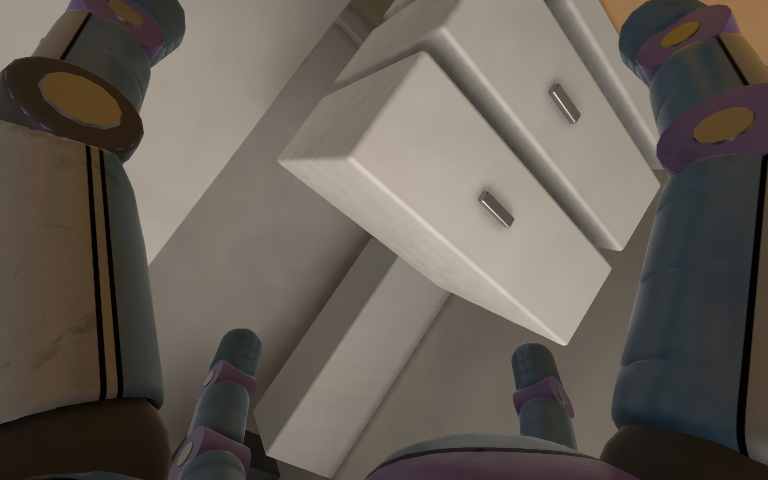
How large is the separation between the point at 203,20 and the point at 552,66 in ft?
2.792

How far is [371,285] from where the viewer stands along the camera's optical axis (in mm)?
1828

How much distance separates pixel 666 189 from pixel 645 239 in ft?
5.141

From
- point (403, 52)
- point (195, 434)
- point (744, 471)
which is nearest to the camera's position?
point (744, 471)

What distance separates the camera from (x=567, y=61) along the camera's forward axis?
763mm

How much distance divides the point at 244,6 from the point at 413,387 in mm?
1548

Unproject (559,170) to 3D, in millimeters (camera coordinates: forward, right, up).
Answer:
(803, 350, 139)

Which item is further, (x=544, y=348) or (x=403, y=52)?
(x=403, y=52)

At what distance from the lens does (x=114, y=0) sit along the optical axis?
0.099 meters

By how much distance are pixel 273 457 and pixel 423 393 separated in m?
0.686

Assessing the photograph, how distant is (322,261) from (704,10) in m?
2.232

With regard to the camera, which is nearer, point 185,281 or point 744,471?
point 744,471

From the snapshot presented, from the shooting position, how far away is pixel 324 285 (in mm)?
2311

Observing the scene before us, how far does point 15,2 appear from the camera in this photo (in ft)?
2.830

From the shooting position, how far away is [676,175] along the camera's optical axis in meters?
0.073

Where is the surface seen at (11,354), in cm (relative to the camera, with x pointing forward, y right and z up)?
(4.8, -4.4, -1.4)

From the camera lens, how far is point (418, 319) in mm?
1906

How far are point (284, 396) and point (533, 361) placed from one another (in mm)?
1833

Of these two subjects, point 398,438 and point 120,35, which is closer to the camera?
point 120,35

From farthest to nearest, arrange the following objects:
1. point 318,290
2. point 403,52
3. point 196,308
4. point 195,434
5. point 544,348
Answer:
point 318,290 → point 196,308 → point 403,52 → point 544,348 → point 195,434

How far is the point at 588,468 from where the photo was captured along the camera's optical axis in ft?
0.102

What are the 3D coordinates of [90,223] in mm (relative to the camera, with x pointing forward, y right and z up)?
(61, -45, 2)

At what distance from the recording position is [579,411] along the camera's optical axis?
1.229 m
